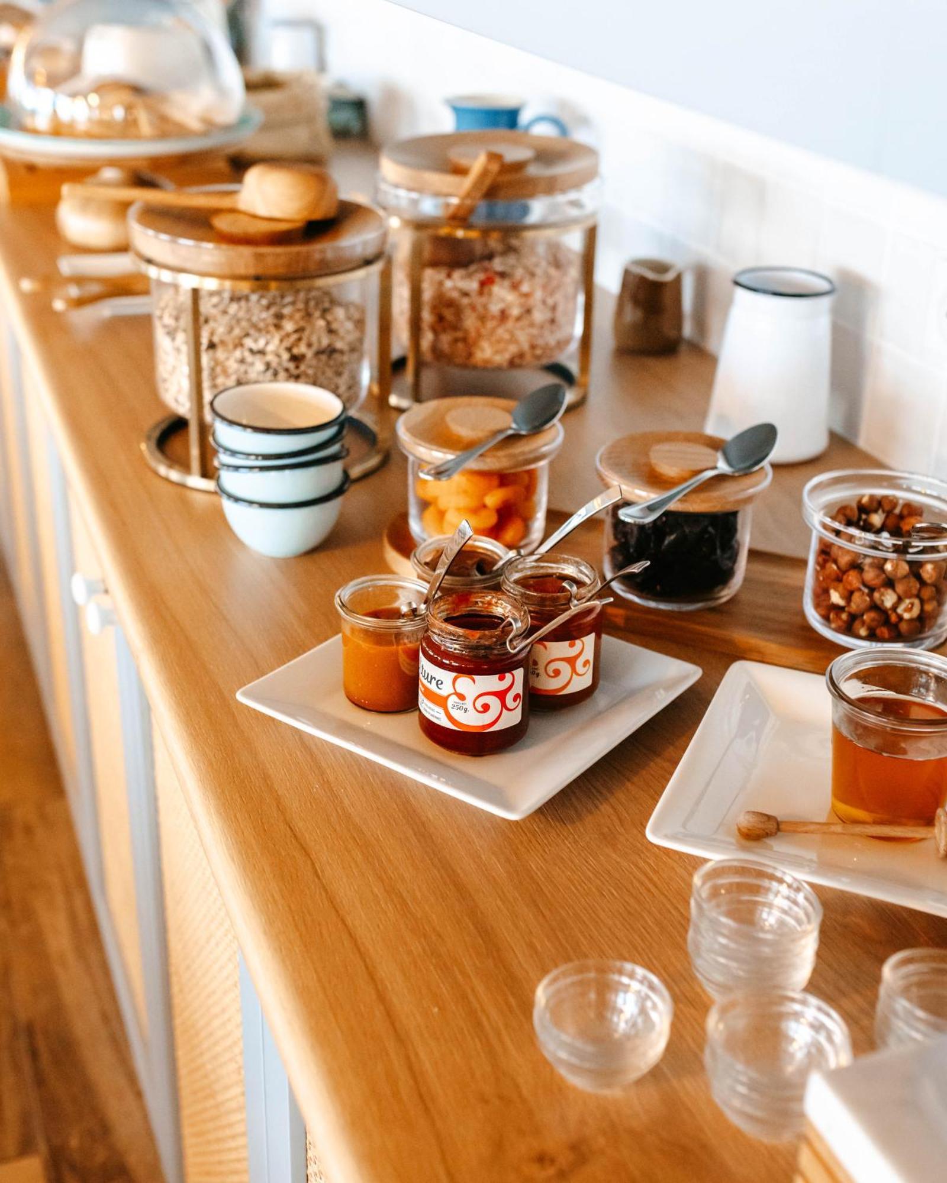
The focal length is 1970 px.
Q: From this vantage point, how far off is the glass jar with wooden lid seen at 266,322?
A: 145 centimetres or so.
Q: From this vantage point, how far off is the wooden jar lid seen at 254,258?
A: 141 centimetres or so.
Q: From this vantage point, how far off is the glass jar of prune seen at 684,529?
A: 128 centimetres or so.
